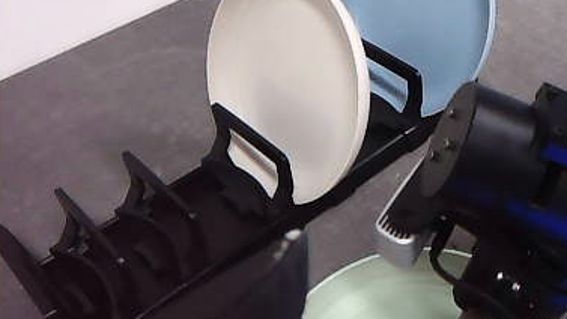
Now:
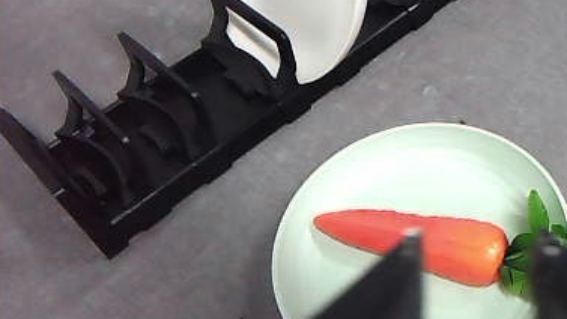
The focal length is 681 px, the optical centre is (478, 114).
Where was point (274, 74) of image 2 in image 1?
[271, 194]
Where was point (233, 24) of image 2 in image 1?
[235, 145]
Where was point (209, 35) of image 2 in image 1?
[210, 154]
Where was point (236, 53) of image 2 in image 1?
[236, 173]
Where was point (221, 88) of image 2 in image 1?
[218, 206]
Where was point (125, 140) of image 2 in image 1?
[120, 261]
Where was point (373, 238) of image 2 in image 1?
out of view
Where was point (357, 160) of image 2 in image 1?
[348, 284]
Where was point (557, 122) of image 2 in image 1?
hidden
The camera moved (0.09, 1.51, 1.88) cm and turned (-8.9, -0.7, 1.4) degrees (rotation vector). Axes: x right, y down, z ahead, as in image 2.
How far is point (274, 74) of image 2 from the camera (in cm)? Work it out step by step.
Same point in image 1: (271, 194)
Lens distortion: small
Without the rotation = (271, 194) rotated by (8.9, 0.7, -1.4) degrees = (282, 93)
Disparity in y = 93 − 74 = 19 px
Pixels from centre = 93 − 114 = -21 px
Depth = (focal length × move down − pixels from centre × move ahead) / disparity = (681 × 1.51 − (-21) × 1.88) / 19 = (1028.31 − (-39.48)) / 19 = 1067.79 / 19 = 56.2 cm
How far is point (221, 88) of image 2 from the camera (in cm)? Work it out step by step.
Same point in image 1: (218, 206)
Lens distortion: small
Without the rotation = (218, 206) rotated by (8.9, 0.7, -1.4) degrees = (231, 106)
Disparity in y = 106 − 88 = 18 px
Pixels from centre = 106 − 114 = -8 px
Depth = (focal length × move down − pixels from centre × move ahead) / disparity = (681 × 1.51 − (-8) × 1.88) / 18 = (1028.31 − (-15.04)) / 18 = 1043.35 / 18 = 58.0 cm
